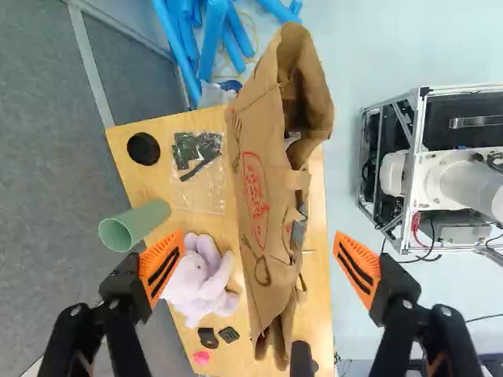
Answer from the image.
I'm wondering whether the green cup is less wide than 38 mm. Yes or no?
No
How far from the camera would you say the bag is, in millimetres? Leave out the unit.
209
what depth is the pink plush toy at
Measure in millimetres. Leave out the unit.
460
